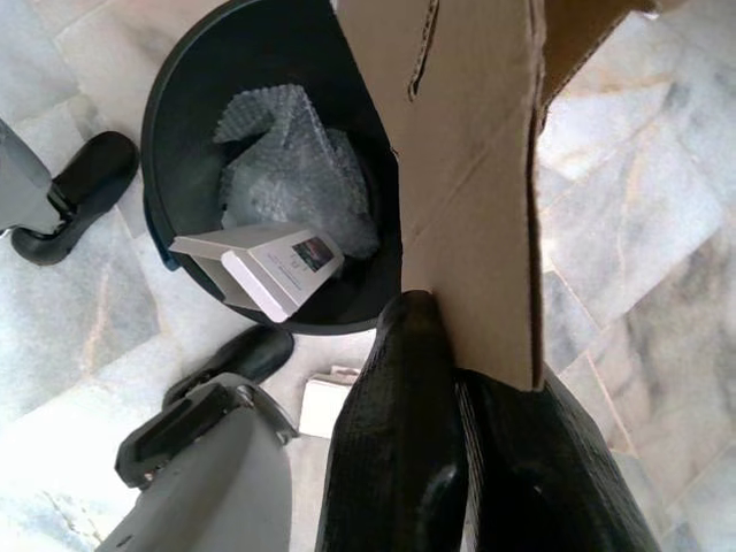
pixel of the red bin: can't see any red bin
the spot at pixel column 705, row 253 to the spot at pixel column 234, row 286 dist (meters): 0.817
